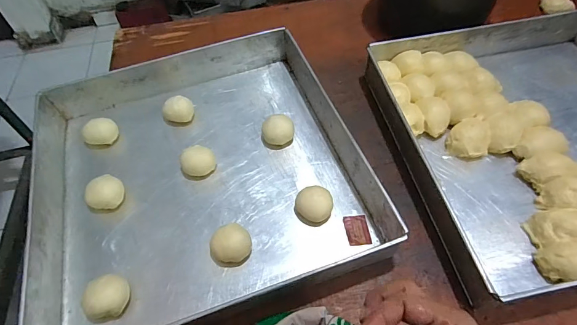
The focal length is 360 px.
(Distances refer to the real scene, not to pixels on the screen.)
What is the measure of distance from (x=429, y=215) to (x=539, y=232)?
12.7 centimetres

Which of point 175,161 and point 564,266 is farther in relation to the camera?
point 175,161

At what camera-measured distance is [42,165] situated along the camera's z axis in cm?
49.2

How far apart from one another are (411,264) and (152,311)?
12.38 inches

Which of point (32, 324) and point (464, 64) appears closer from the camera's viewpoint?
point (32, 324)

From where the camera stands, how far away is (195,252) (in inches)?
17.92

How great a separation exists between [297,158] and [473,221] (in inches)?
9.91

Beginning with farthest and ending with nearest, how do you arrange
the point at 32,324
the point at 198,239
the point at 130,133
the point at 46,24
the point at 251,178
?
1. the point at 46,24
2. the point at 130,133
3. the point at 251,178
4. the point at 198,239
5. the point at 32,324

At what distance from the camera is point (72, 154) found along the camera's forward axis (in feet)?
1.864

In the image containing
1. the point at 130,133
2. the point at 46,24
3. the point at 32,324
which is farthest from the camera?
the point at 46,24

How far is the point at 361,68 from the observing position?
25.52 inches

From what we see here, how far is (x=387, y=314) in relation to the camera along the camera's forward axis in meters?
0.244

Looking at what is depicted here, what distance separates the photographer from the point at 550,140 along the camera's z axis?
507mm

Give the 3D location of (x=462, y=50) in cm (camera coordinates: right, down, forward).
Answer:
(30.6, -19.6, 62.6)

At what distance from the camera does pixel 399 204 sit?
1.594 feet

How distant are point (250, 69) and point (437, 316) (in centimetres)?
52.3

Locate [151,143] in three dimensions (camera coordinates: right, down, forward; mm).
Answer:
(-217, -30, 562)

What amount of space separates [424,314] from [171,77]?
529 mm

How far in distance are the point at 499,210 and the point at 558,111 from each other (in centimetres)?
25.0

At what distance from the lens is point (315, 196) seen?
1.485 feet

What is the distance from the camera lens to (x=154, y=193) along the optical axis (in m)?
0.514

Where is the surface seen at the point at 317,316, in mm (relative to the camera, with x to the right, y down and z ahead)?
(30, 163, 376)
